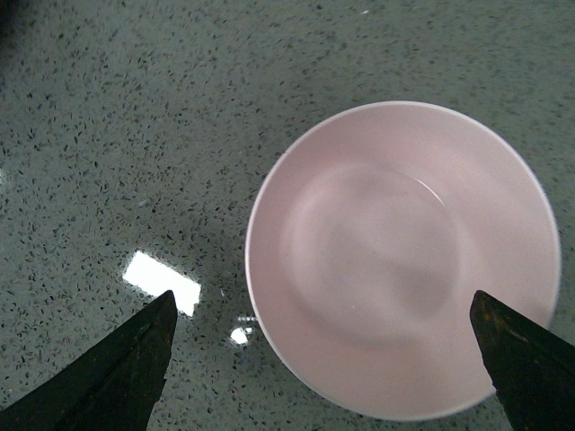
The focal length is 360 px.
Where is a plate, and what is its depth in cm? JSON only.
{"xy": [400, 210], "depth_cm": 17.0}
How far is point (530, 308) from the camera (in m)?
0.14
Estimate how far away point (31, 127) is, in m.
0.18
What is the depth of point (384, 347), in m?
0.16
